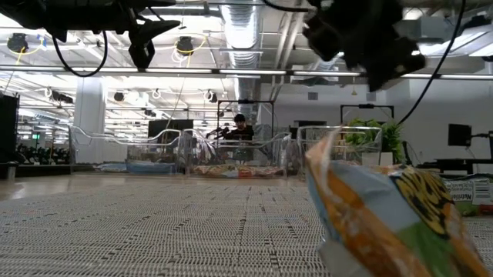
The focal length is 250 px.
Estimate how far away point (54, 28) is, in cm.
41.7
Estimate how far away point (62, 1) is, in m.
0.40
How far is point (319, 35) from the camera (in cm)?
33.0
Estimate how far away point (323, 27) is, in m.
0.32
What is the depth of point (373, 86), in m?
0.26
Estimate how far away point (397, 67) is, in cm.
32.4
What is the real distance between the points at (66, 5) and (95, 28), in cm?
4.9
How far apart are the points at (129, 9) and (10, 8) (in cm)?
16.9
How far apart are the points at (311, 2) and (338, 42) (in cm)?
8.3
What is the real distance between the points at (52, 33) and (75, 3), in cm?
6.4
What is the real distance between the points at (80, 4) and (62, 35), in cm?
7.6
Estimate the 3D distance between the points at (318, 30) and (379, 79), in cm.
11.1
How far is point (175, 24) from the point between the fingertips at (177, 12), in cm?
1.9
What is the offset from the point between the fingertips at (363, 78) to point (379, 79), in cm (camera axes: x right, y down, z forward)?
2.0, 0.0, 0.7
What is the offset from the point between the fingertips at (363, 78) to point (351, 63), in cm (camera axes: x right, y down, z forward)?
-1.6, -1.2, -1.1
